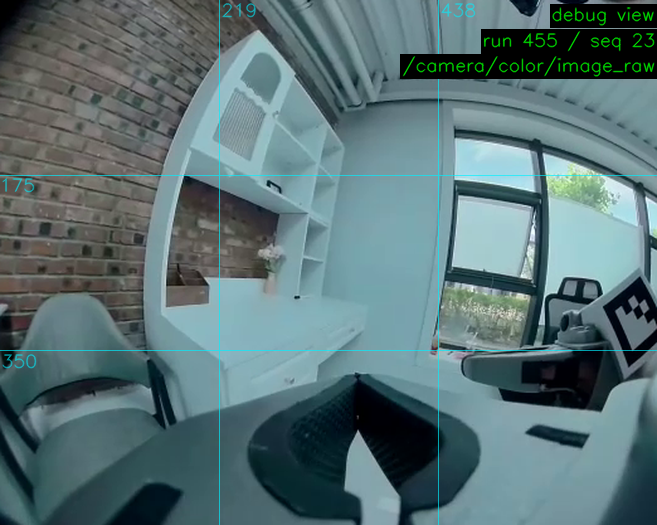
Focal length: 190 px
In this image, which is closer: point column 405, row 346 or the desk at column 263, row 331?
the desk at column 263, row 331
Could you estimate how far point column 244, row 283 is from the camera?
103.2 cm
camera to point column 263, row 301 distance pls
91.8 cm
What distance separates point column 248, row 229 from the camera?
112.8 cm
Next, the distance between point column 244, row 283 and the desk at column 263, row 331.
58.2 cm
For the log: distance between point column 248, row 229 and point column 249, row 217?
7.6 cm
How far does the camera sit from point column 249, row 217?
112.7 cm
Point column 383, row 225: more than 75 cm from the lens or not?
yes
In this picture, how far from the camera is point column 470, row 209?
153.6 cm
